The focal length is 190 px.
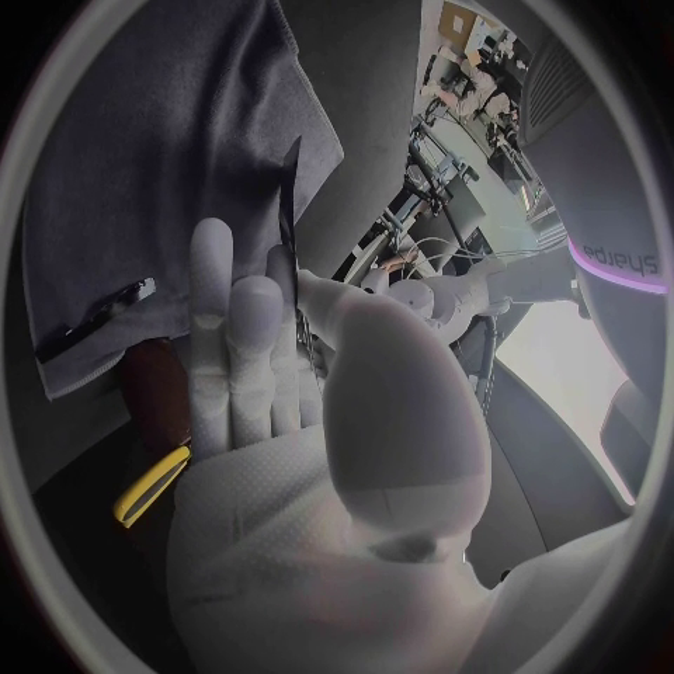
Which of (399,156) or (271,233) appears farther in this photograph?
(399,156)

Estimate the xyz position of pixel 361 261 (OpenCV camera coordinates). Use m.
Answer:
(0.247, -0.514, 1.551)

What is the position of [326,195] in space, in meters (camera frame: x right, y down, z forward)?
(-0.010, -0.191, 0.286)

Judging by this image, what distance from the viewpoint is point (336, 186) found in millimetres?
286

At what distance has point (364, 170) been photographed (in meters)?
0.307

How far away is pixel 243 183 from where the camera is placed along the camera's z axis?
0.489 ft

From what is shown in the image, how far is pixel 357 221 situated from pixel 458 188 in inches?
46.68

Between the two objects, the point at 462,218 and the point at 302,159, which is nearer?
the point at 302,159

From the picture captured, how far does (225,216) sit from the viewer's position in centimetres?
15.9

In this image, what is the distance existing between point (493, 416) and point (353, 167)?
2.022 m

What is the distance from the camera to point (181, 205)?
4.33 inches

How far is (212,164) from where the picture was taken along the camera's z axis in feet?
0.353

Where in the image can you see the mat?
(128, 156)

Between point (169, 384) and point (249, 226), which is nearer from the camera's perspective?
point (169, 384)

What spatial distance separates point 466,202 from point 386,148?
48.74 inches

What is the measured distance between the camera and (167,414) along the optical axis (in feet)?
0.451

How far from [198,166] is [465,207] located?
156.5 centimetres

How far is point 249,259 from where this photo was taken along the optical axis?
23.7 centimetres
